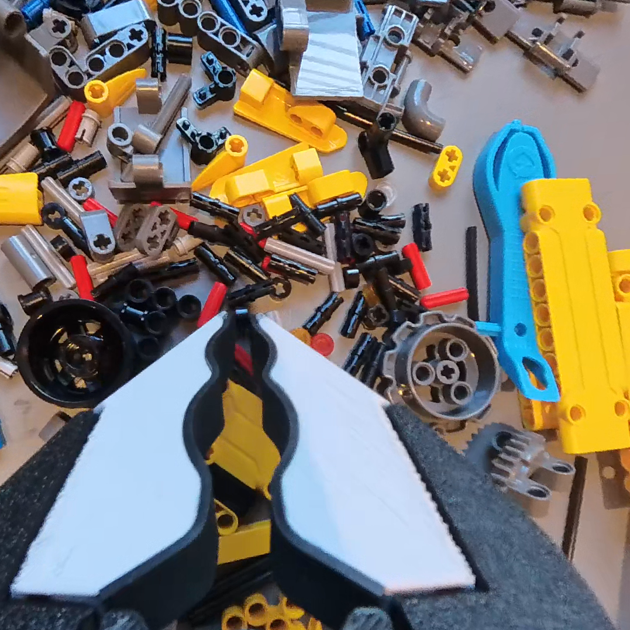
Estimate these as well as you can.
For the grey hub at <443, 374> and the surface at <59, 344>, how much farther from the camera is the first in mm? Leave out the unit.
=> 33
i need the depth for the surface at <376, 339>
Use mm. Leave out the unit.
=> 160
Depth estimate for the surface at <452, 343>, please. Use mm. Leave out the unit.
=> 158
